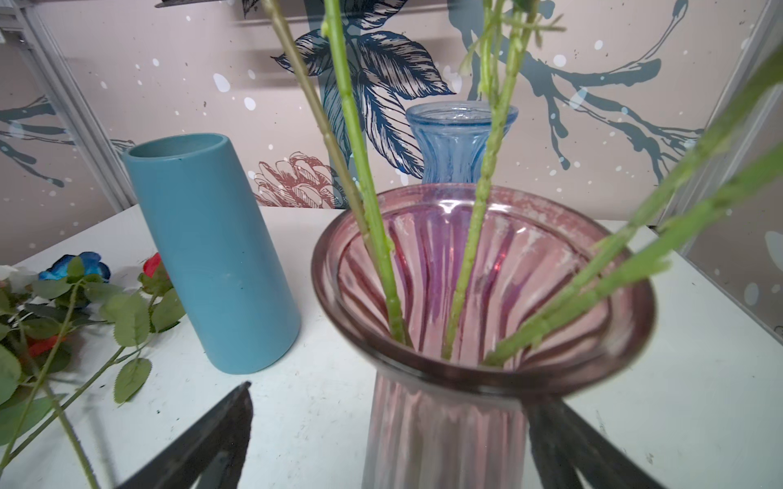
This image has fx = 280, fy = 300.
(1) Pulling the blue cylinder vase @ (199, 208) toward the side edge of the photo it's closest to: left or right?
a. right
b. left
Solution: b.
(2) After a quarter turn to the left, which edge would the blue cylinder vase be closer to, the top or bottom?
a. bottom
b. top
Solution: a.
